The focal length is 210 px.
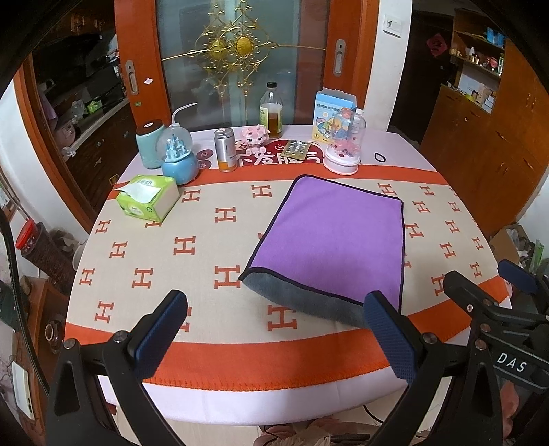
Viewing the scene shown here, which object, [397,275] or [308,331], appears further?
[397,275]

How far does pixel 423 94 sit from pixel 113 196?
340.4 centimetres

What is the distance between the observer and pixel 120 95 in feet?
4.268

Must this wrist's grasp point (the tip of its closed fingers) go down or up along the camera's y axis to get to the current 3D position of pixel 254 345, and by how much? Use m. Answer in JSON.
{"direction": "down", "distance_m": 0.137}

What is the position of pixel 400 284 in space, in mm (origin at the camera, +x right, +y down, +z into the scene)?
(247, 100, 348)

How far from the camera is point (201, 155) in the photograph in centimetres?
61.1

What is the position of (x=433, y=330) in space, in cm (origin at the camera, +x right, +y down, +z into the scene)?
(30.5, 18.8, 28.3)

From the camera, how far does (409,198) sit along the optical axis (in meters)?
0.507

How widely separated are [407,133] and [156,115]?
3.285m

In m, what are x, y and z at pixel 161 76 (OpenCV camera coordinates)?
(-0.410, -0.574, 0.537)

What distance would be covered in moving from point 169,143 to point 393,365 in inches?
22.17

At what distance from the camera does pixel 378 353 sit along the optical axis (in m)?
0.272

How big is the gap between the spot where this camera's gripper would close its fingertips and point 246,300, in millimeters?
223

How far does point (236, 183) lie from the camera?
0.520m

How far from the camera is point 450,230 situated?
0.437 metres

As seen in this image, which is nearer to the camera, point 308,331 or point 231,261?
point 308,331

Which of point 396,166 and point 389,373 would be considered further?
point 396,166

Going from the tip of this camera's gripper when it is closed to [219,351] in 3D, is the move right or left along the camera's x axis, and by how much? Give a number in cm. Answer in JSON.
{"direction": "left", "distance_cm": 8.2}

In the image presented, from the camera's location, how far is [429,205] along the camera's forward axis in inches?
19.57

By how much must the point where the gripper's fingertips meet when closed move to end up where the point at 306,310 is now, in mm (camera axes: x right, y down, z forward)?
(53, 89, 187)

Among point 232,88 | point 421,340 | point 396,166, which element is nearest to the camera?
point 421,340

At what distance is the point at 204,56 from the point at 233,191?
560 mm

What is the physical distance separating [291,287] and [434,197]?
1.826ft

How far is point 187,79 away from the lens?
0.595 metres

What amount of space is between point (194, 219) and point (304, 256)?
25.0cm

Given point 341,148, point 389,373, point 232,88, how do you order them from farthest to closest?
point 232,88, point 341,148, point 389,373

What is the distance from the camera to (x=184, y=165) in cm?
48.2
